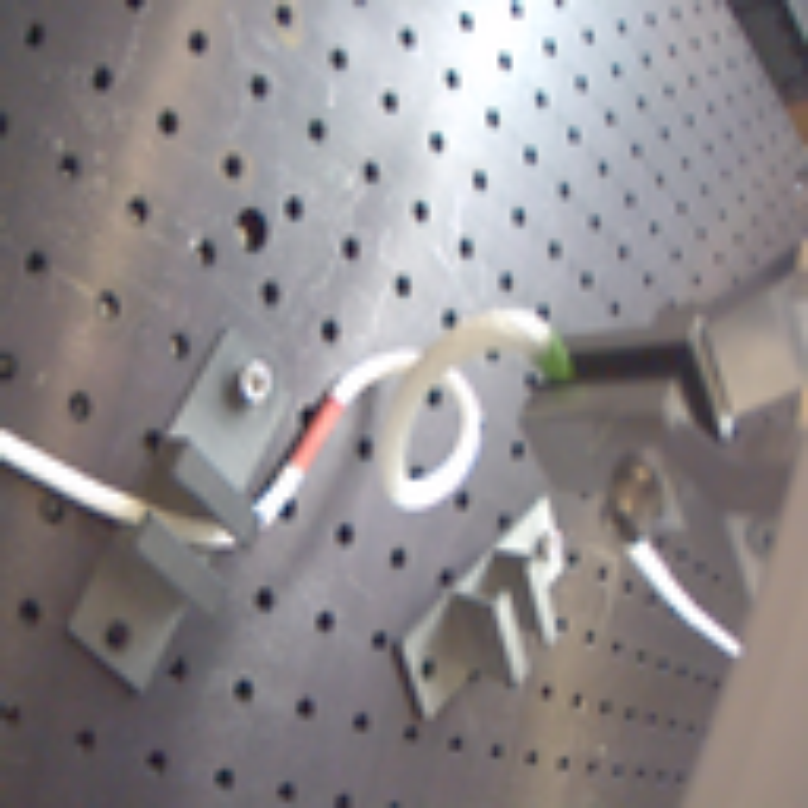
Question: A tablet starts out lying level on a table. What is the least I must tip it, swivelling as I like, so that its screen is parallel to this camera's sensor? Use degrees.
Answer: 35

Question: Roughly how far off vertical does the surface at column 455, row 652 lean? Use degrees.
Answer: 87

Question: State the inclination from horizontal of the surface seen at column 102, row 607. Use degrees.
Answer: 2

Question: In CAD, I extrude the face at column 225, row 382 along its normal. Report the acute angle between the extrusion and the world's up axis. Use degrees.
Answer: 0

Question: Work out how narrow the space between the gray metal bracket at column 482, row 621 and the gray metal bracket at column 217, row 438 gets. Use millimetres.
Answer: 77

